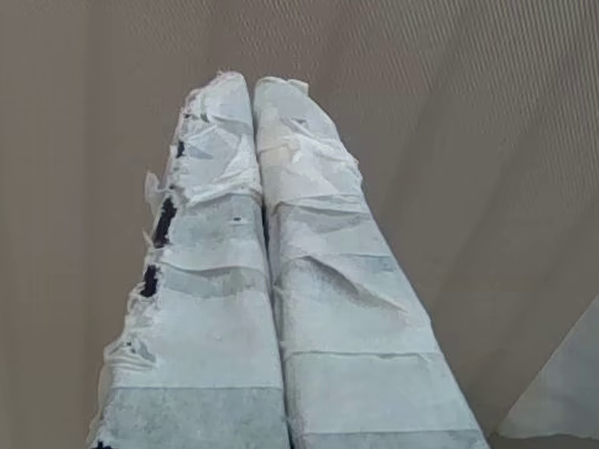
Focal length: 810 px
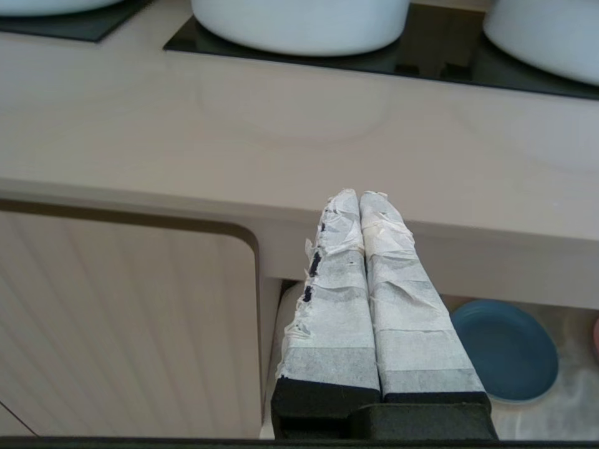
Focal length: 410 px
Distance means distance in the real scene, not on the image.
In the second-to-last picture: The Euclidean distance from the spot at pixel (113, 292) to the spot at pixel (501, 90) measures 216 millimetres.
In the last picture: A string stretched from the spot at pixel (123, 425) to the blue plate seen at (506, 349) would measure 671 millimetres.
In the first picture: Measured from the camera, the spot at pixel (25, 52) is 303 millimetres away.
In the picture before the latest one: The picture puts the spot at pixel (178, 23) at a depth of 299 millimetres.
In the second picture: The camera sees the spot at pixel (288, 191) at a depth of 335 millimetres.
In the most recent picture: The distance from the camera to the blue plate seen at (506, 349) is 714 millimetres.
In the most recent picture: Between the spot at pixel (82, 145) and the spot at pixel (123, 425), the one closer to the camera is the spot at pixel (82, 145).
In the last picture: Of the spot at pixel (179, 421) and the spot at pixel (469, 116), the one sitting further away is the spot at pixel (179, 421).
